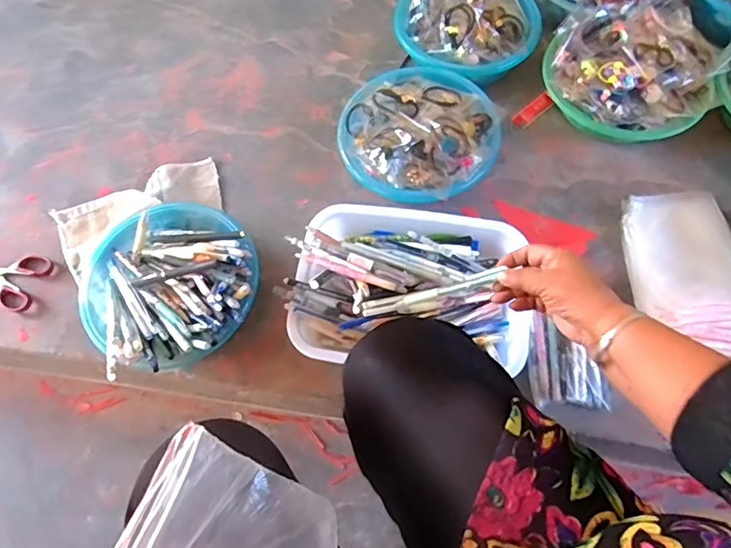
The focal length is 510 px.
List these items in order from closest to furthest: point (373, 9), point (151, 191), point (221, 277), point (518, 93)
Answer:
point (221, 277)
point (151, 191)
point (518, 93)
point (373, 9)

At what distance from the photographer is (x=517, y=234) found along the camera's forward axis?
666mm

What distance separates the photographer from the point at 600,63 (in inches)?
28.92

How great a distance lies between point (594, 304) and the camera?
1.484ft

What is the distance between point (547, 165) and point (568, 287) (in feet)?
1.290

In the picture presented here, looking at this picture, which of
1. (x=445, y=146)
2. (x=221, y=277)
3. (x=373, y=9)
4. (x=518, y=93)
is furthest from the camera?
(x=373, y=9)

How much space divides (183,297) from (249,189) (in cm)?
21.2

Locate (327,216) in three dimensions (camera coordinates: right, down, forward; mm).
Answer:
(-51, -77, 690)

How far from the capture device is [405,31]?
2.681 feet

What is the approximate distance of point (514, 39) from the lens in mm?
798

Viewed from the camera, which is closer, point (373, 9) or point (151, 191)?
point (151, 191)

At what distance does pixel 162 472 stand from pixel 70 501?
78.5cm

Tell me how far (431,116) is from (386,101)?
7.4 cm

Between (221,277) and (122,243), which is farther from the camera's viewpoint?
(122,243)

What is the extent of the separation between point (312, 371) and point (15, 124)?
2.160 feet

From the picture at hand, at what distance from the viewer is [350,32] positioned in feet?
3.028

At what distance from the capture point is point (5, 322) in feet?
2.373

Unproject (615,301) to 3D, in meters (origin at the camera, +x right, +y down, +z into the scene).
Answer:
(0.221, 0.024, 0.451)

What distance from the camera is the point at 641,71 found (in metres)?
0.704

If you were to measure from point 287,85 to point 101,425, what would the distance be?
659 millimetres

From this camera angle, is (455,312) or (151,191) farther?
(151,191)

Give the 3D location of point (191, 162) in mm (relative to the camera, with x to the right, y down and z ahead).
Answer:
(-276, -177, 819)

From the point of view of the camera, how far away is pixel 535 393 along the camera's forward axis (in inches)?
25.03
